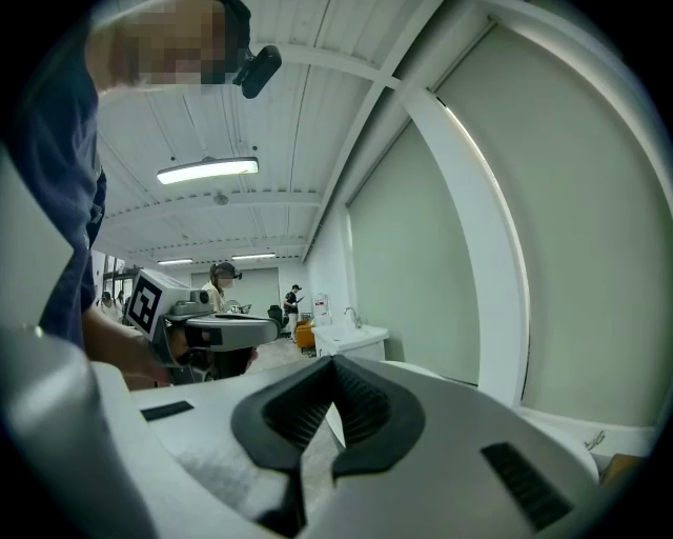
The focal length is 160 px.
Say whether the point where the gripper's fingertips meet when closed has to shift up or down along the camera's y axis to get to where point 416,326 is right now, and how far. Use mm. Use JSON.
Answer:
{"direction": "down", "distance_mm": 374}

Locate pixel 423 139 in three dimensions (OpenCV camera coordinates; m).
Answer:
(0.659, -1.033, 0.920)

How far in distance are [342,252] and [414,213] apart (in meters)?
1.187

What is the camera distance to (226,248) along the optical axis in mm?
3448

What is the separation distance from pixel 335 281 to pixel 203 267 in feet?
14.388

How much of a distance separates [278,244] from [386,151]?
10.665 feet

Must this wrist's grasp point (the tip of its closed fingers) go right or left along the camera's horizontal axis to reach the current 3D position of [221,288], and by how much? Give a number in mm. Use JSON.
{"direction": "left", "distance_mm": 1143}

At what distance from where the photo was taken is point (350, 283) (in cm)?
209.0

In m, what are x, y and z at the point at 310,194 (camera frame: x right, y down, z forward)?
(-0.426, -1.263, 2.352)

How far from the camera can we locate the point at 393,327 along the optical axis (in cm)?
144.1

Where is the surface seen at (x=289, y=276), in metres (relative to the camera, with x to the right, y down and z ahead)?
(-1.365, 0.075, 4.424)

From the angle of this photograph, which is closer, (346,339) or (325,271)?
(346,339)

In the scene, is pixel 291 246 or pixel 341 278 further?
pixel 291 246

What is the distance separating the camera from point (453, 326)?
858 mm

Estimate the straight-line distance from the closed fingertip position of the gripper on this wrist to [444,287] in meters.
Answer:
1.092

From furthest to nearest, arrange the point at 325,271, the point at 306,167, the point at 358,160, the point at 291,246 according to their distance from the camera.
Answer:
the point at 291,246 → the point at 325,271 → the point at 306,167 → the point at 358,160

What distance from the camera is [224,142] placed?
3.887 ft

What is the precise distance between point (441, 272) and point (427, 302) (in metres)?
0.253

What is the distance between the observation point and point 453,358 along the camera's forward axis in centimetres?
83.5

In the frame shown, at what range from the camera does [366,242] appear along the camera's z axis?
1.862m

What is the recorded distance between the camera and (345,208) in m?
2.278

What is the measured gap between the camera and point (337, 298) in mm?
2515

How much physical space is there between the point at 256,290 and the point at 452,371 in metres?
4.701

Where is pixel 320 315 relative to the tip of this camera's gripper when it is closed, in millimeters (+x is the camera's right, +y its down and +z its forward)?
(-317, 724, 2800)

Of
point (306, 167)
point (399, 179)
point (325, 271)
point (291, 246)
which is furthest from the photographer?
point (291, 246)

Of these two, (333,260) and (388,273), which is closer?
(388,273)

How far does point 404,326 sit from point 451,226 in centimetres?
90.0
